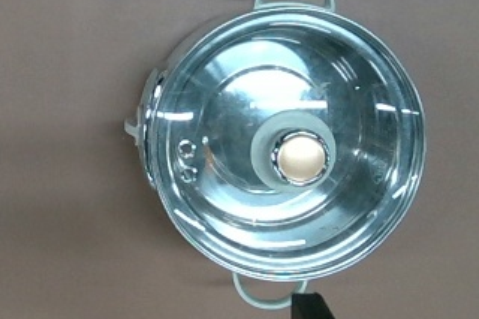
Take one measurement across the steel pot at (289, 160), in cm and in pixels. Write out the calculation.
Physical size ≈ 24.2 cm
Opposite edges: (183, 231), (386, 48)
Apparent size = √((386 − 183)² + (231 − 48)²) = 273 px
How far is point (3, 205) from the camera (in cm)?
64.2
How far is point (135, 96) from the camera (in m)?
0.633
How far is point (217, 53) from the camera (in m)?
0.533
